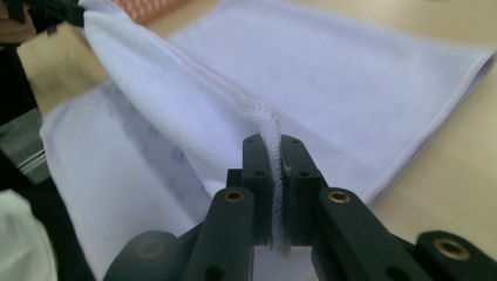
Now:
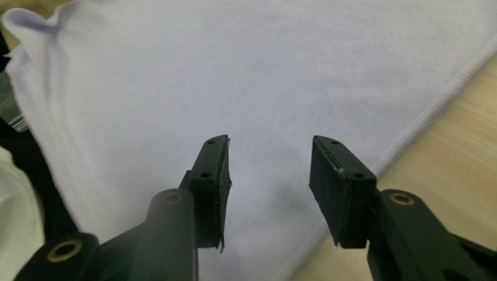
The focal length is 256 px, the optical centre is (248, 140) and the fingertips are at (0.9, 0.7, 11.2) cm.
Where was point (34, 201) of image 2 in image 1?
[50, 254]
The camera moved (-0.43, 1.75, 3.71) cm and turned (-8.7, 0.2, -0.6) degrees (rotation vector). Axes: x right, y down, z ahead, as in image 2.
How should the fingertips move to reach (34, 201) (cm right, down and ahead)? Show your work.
In image 1: (50, 254)
Lens distortion: small
Without the rotation = (50, 254) rotated by (8.7, -0.2, 0.6) degrees = (58, 208)
Disparity in x = 58 - 34 = 24 px
Pixels from centre = 58 - 248 = -190 px
Depth = (focal length * move right - pixels from centre * move ahead) / disparity = (256 * (-0.43) - (-190) * 3.71) / 24 = (-110.08 - (-704.9)) / 24 = 594.82 / 24 = 24.8 cm
Right of the camera ≈ -20.9 cm
Down from the camera ≈ 6.1 cm
From the fingertips = (right, down, depth) - fingertips = (-20.9, 6.1, 24.8) - (0.9, 0.7, 11.2) = (-21.8, 5.4, 13.6) cm
Is that point where the fingertips would close? no
